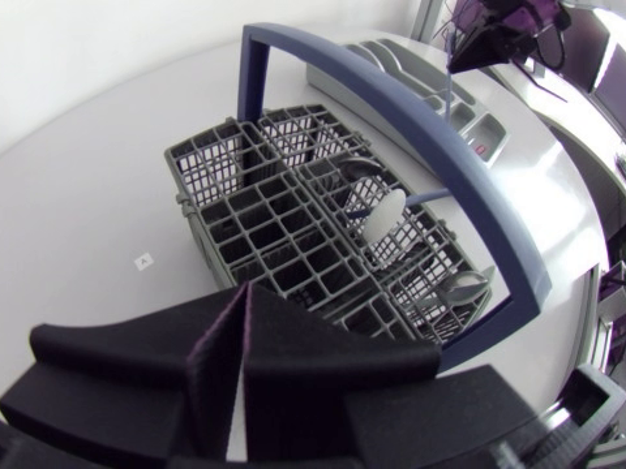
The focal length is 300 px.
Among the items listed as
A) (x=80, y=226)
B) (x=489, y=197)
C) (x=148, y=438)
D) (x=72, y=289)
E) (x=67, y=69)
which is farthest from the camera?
(x=67, y=69)

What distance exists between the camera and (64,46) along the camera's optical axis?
0.924ft

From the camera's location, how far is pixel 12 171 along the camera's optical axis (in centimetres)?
27.7

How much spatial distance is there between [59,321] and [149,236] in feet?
0.46

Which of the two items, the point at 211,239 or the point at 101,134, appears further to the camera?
the point at 101,134

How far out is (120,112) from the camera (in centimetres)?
37.5

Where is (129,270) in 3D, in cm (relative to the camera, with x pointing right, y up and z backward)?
(-18.3, -4.0, -25.7)

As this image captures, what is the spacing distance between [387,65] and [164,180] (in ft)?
1.64

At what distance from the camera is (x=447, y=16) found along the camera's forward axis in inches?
42.28

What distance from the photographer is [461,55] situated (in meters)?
0.28

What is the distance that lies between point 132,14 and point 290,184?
19.12 inches

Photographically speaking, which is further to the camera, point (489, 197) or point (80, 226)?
point (80, 226)

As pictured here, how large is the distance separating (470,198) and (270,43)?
127 millimetres

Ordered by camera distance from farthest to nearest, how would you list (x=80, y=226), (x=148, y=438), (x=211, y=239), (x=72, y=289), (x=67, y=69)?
(x=67, y=69) > (x=80, y=226) > (x=72, y=289) > (x=211, y=239) > (x=148, y=438)

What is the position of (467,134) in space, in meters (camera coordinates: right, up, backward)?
(0.273, 0.162, -0.440)

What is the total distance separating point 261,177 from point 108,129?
33.2 centimetres

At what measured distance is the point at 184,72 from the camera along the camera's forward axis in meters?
0.46

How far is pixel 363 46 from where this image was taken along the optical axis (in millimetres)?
521

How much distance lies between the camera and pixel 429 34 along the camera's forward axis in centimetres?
74.9

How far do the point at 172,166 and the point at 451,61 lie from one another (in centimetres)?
34.1

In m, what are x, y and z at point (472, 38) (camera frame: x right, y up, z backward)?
(0.207, 0.225, -0.261)

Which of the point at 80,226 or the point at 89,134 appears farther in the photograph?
the point at 89,134

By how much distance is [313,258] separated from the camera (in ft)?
0.54
